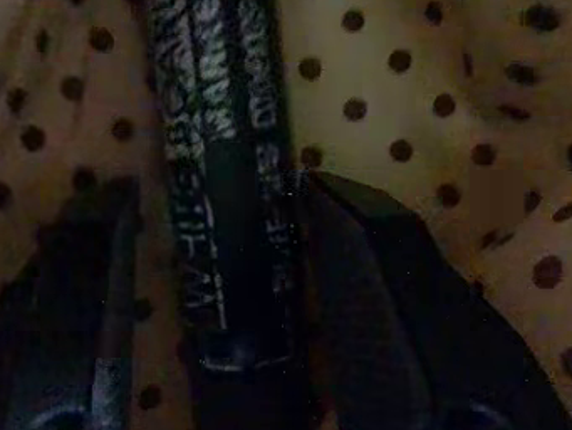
The red marker at (215,162) has a depth from the camera of 10 centimeters.
The image puts the surface at (145,187) at a depth of 11 centimeters.
Going straight from the red marker at (215,162) to the surface at (69,415) covers 5 centimeters.
In the depth comparison of the surface at (291,286) and the surface at (410,247), the closer one is the surface at (410,247).
The estimated distance from the surface at (410,247) to the surface at (307,66) is 4 centimeters.
Of the two, the surface at (69,415) and the surface at (74,118), the farther is the surface at (74,118).
